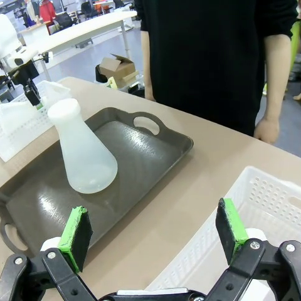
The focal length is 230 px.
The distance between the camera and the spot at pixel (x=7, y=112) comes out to 59 cm.
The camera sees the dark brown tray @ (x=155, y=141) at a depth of 50 cm.
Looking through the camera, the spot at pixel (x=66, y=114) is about 32 cm away.
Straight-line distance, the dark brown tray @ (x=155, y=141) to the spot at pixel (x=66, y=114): 23 cm.
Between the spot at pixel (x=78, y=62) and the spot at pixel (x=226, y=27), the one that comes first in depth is the spot at pixel (x=226, y=27).
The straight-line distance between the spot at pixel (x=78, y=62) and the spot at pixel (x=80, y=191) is 388 cm.
